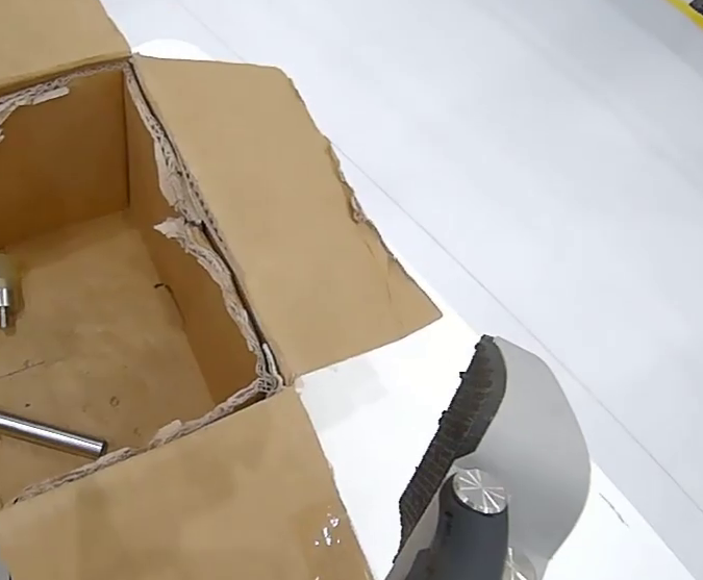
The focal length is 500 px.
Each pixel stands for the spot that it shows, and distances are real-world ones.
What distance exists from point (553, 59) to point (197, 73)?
1806 mm

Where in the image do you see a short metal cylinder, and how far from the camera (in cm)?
(2, 285), 33.6 cm

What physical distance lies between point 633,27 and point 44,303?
7.656 feet

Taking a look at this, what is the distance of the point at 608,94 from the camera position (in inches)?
73.04

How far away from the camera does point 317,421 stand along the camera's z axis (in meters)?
0.409

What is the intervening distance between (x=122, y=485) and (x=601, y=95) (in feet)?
6.521

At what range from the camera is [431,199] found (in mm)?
1427

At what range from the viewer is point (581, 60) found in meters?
1.897

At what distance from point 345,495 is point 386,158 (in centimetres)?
117.0

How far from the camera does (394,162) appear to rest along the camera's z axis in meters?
1.444

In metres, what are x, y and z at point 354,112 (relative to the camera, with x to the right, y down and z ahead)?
(-0.008, -0.486, 1.481)

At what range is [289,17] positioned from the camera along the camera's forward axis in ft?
5.225

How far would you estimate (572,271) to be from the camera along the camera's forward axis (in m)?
1.459

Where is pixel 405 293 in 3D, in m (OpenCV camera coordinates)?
(0.029, 0.004, 0.330)

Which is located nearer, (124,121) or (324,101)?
(124,121)

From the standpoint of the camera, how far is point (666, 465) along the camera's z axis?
129.0 centimetres

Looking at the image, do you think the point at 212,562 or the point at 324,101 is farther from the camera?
the point at 324,101
